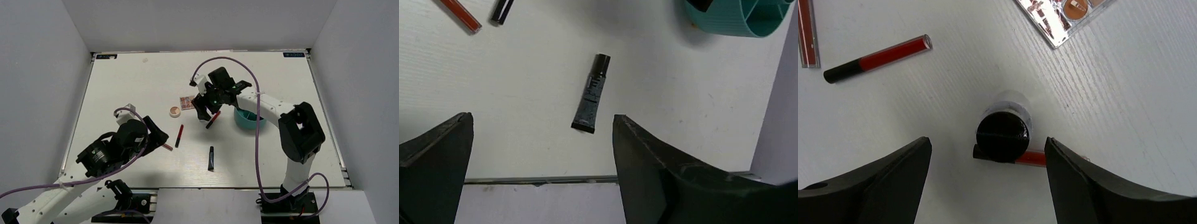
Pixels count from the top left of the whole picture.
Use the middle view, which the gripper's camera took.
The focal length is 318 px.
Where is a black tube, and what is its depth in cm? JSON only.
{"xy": [592, 93], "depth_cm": 38.4}
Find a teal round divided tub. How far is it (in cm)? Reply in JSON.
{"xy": [737, 16], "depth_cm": 38.8}
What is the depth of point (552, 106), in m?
0.373
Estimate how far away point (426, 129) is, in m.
0.299
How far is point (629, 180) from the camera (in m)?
0.115
